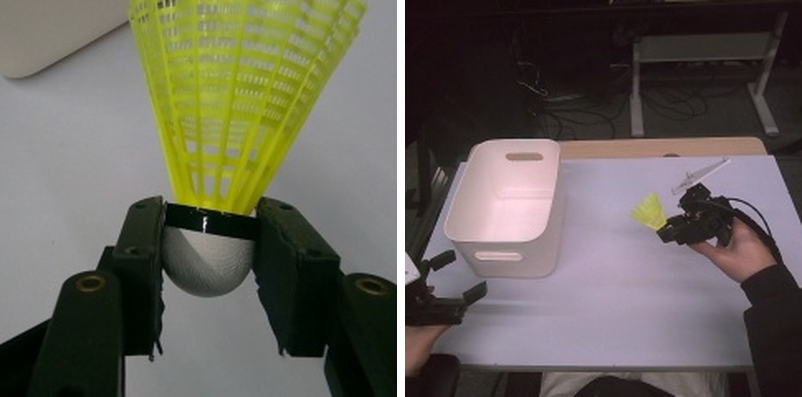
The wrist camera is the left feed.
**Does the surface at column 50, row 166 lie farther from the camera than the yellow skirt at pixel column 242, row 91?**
yep

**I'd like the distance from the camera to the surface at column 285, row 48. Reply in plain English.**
The depth of the surface at column 285, row 48 is 6.7 cm.

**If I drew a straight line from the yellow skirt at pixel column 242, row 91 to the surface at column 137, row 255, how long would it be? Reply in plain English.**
The direct distance between the yellow skirt at pixel column 242, row 91 and the surface at column 137, row 255 works out to 3.8 cm.

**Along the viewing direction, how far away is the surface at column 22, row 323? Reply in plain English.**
Looking through the camera, the surface at column 22, row 323 is about 20.9 cm away.

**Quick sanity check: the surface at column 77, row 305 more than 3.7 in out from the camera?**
nope

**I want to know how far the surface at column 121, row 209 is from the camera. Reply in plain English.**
The surface at column 121, row 209 appears at a camera distance of 23.5 cm.

